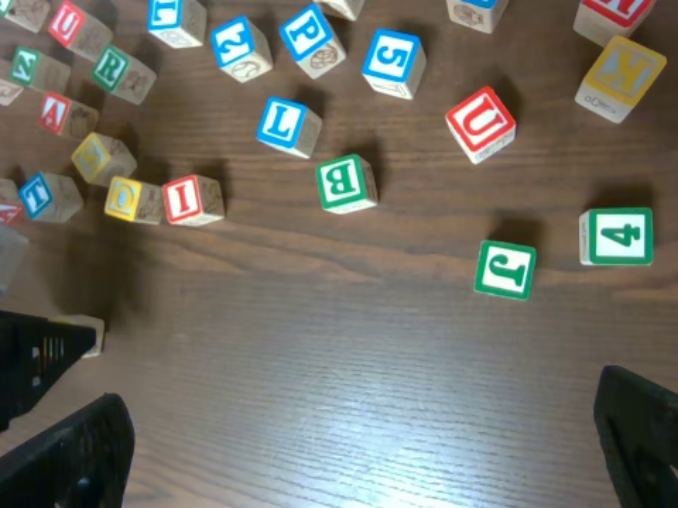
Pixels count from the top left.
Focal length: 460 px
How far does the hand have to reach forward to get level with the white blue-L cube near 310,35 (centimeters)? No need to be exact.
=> 26cm from the fingertips.
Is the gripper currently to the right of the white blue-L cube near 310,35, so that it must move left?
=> yes
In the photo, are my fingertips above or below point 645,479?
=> The fingertips appear above point 645,479 in the photo.
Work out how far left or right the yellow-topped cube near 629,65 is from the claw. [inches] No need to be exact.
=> Maybe 6in to the right.
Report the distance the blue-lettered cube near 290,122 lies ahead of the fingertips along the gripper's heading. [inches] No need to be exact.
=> About 9in, forward only.
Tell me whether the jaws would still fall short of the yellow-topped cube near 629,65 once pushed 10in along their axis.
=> no
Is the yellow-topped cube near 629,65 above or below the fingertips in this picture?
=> In the picture, the yellow-topped cube near 629,65 is above the fingertips.
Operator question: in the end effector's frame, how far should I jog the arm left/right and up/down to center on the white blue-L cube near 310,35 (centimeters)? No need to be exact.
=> The in-plane displacement from the gripper axis to the white blue-L cube near 310,35 amounts to 3cm to the left and 8cm up.
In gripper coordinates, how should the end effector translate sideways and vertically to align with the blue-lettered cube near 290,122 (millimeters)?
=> The gripper should go 39mm to the left and 24mm up.
